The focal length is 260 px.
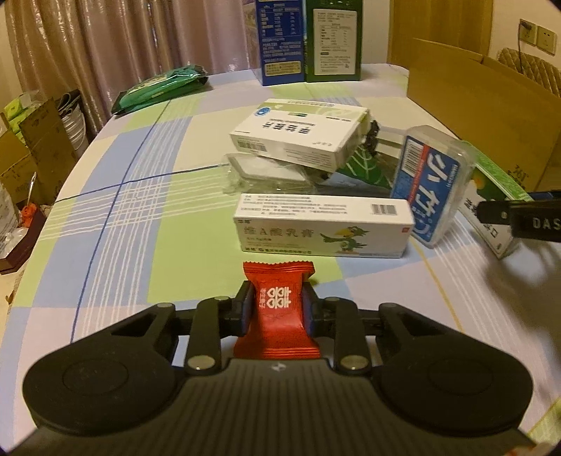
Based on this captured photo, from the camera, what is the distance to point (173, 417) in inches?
1.58

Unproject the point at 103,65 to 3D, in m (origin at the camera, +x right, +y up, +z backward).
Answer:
(-0.973, 0.885, -1.005)

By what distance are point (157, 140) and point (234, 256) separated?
264 millimetres

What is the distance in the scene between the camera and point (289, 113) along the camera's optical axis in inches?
9.45

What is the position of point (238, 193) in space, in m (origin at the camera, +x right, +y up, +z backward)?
(-0.040, 0.032, -0.259)

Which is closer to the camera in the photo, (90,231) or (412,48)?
(90,231)

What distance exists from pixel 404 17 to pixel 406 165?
721 mm

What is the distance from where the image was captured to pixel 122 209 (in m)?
0.253

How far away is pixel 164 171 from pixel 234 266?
0.176 m

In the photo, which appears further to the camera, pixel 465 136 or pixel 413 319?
pixel 465 136

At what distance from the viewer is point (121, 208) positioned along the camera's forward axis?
0.254 meters

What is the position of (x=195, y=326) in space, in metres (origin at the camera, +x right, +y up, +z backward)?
(-0.028, -0.034, -0.079)

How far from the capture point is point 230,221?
23.1 cm

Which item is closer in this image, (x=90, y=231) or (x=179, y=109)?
(x=90, y=231)

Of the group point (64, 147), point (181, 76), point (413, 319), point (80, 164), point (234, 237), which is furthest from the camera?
point (64, 147)

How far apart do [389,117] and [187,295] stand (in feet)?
1.247

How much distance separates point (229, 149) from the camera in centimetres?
31.8

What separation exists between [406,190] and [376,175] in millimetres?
53

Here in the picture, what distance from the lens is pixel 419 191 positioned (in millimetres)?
176

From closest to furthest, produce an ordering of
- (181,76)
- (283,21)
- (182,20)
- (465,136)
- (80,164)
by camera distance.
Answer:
(465,136), (80,164), (283,21), (181,76), (182,20)

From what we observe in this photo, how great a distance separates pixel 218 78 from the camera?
1.842 feet

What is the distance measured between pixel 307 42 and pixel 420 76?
9.03 inches

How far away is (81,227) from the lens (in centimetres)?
23.8
